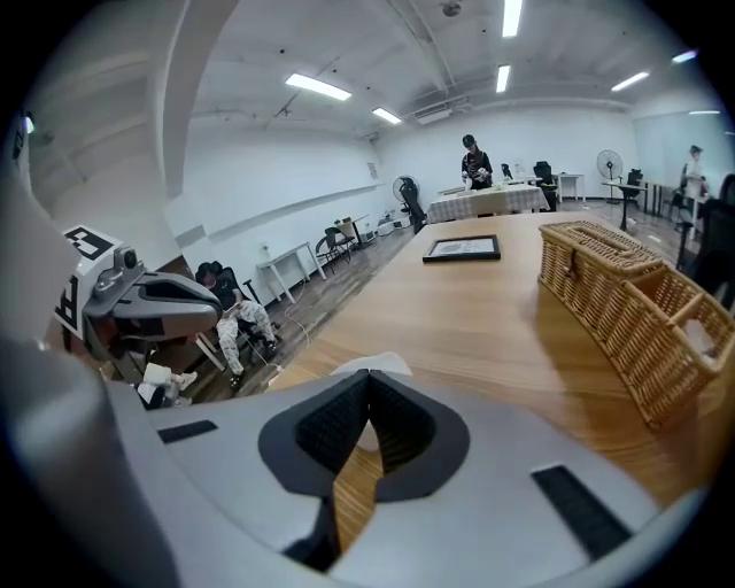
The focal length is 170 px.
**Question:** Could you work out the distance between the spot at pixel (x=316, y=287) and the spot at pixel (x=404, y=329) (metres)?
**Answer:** 3.065

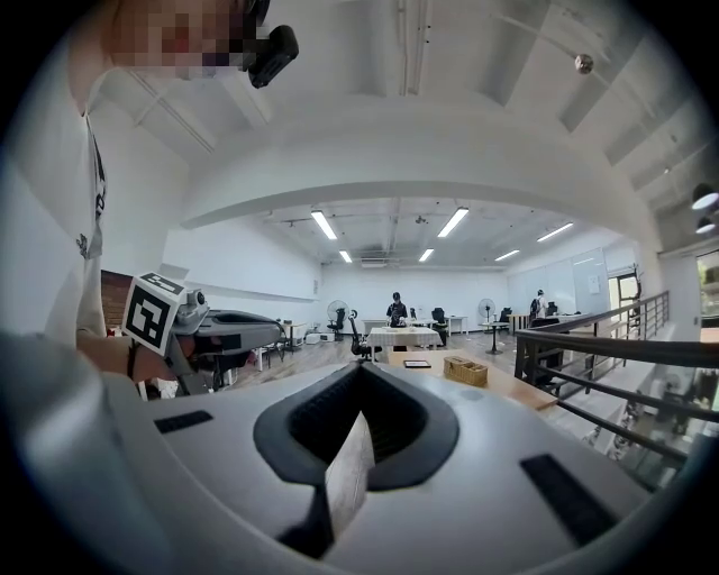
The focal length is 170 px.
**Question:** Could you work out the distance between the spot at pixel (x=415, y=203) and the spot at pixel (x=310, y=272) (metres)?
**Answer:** 4.603

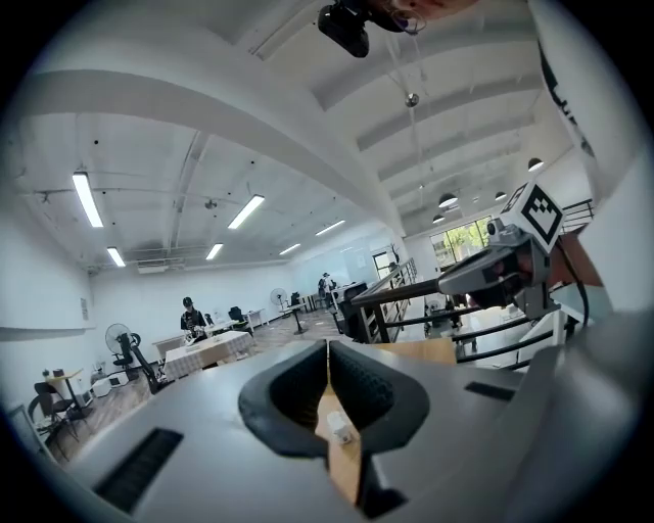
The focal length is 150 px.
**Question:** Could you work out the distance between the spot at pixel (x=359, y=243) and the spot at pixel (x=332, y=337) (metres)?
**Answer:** 3.837

